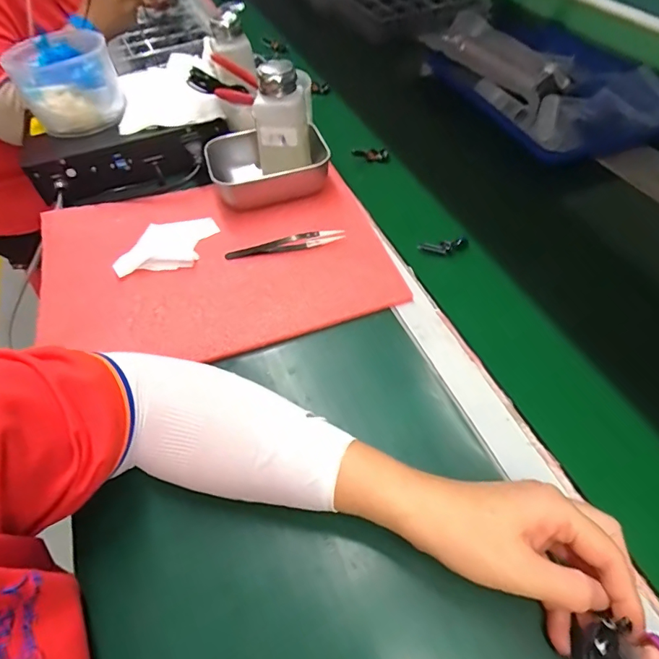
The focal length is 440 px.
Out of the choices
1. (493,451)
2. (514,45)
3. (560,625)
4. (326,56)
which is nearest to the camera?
(560,625)

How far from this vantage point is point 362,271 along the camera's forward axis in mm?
441

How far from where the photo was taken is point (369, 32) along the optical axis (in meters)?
0.824

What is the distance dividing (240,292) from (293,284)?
53mm

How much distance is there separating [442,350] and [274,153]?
0.286 metres

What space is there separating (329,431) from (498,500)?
0.109 m

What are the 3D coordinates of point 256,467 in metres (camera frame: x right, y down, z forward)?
(-0.047, 0.088, 0.285)

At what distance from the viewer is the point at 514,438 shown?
13.37 inches

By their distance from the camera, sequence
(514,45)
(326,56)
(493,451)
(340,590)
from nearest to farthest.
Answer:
(340,590) < (493,451) < (514,45) < (326,56)

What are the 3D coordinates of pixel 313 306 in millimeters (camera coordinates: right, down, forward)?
(-15, -22, 419)

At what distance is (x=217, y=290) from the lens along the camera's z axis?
1.442 feet

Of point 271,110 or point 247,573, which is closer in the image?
point 247,573

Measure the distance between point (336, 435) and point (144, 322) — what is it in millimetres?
237

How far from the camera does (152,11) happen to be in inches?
31.88

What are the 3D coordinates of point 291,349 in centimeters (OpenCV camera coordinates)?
(-3.5, 1.8, 40.6)

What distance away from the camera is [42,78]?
0.483 m

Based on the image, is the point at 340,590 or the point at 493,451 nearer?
the point at 340,590

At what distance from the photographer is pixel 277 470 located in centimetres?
27.9

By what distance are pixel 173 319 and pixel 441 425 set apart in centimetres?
26.3

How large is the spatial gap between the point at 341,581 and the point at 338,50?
2.821 feet

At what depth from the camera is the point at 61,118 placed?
1.672ft

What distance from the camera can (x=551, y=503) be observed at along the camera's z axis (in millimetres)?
247
